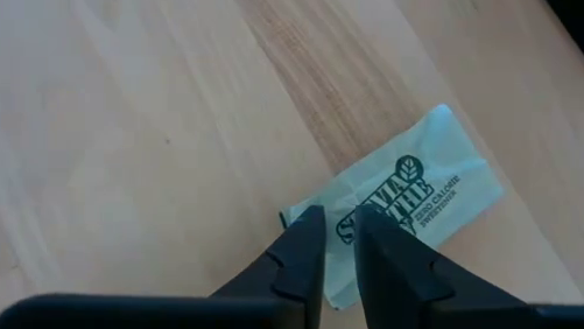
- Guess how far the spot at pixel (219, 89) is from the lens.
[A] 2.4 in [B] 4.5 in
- [B] 4.5 in
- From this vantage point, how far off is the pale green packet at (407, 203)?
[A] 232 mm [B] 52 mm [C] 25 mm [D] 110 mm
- [D] 110 mm
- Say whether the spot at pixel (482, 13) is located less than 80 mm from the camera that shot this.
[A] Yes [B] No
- [B] No
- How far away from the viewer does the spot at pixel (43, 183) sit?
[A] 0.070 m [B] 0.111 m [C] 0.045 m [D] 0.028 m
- [B] 0.111 m
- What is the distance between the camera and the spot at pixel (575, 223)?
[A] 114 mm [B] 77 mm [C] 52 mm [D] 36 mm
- [A] 114 mm
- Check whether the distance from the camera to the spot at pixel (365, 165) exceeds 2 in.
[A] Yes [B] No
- [A] Yes
